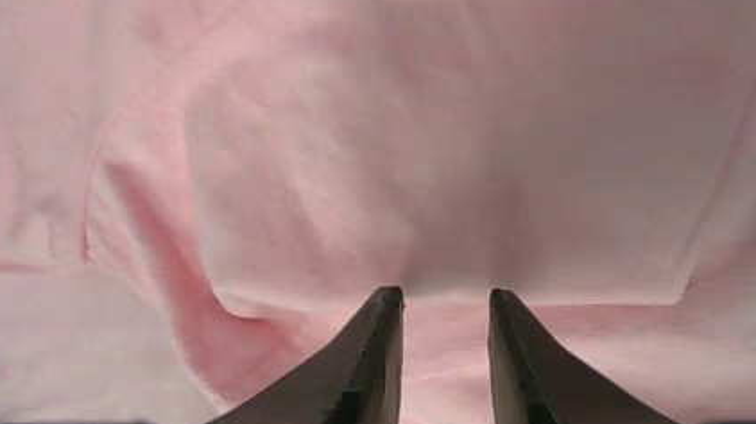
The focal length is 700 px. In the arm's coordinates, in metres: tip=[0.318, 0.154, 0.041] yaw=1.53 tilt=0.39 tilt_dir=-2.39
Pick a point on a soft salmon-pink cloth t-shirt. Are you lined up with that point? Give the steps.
Soft salmon-pink cloth t-shirt: at (640, 54)
Going straight down, the gripper lands at: (459, 265)
Gap right in the picture ≈ 0.033 m
Gap up in the picture ≈ 0.052 m
Picture right, in the arm's axes = (cos(yaw), sin(yaw)) = (cos(1.53), sin(1.53)) = (0.041, 0.999)
Picture up, in the arm's axes = (-sin(yaw), cos(yaw)) = (-0.999, 0.041)
Move = gap right × picture right + gap up × picture up = 0.033 × (0.041, 0.999) + 0.052 × (-0.999, 0.041) = (-0.051, 0.035) m
Target = tip + move = (0.318, 0.154) + (-0.051, 0.035) = (0.267, 0.189) m
Distance to move = √((-0.051)² + 0.035²) = 0.062 m
Lined up (within 0.02 m)? 0.062 ≥ 0.02, so no
